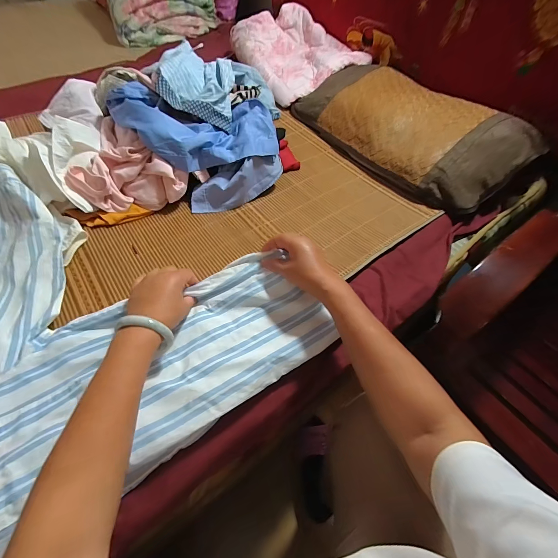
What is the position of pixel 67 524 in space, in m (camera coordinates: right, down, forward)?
(-0.177, 0.205, 0.241)

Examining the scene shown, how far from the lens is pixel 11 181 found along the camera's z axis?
54.1 centimetres

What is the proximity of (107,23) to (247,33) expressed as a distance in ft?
2.25

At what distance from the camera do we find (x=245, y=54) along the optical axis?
1.01 meters

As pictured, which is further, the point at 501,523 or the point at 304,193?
the point at 304,193

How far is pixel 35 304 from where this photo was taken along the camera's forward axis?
463 millimetres

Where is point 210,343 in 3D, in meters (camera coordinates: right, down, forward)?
(-0.104, 0.096, 0.433)

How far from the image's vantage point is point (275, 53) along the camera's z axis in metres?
1.04

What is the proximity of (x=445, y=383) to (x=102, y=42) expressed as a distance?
5.430ft

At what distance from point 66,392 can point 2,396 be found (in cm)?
8.1

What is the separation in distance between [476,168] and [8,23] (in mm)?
1625

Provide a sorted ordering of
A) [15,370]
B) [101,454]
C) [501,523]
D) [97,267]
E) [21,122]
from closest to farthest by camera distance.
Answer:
[501,523], [101,454], [15,370], [97,267], [21,122]

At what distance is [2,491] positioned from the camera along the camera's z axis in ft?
1.03

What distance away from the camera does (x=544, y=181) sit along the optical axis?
0.75 metres

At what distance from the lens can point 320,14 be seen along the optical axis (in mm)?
1010

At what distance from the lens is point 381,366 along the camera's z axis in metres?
0.36

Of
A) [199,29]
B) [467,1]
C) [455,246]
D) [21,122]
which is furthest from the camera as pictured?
[199,29]

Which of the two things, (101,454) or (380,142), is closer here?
(101,454)

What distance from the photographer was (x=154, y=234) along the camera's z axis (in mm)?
598

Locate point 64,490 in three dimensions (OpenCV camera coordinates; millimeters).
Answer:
(-186, 183, 250)

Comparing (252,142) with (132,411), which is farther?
(252,142)

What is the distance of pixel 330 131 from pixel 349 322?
66.2cm

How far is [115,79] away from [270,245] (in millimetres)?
593
